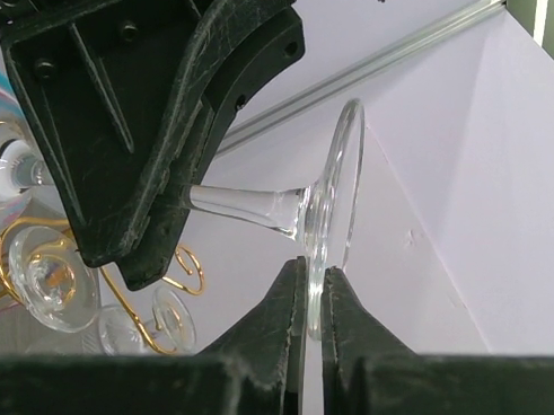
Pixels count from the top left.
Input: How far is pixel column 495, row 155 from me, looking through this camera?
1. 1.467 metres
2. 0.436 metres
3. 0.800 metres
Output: 3
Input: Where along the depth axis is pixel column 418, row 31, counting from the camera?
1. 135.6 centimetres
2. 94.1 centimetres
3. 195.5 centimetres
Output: 2
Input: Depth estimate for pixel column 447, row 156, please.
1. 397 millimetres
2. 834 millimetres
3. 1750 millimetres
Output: 2
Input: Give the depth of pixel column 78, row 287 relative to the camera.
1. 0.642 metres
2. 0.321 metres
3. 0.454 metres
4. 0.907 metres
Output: 2
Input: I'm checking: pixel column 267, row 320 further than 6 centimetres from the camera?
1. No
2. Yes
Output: 2
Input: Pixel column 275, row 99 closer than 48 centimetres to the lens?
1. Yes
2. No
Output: 2
